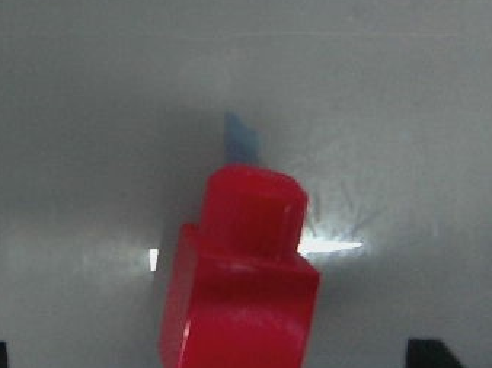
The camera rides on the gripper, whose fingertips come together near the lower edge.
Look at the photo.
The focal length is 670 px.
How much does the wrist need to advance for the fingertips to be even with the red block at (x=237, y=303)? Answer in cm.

0.6

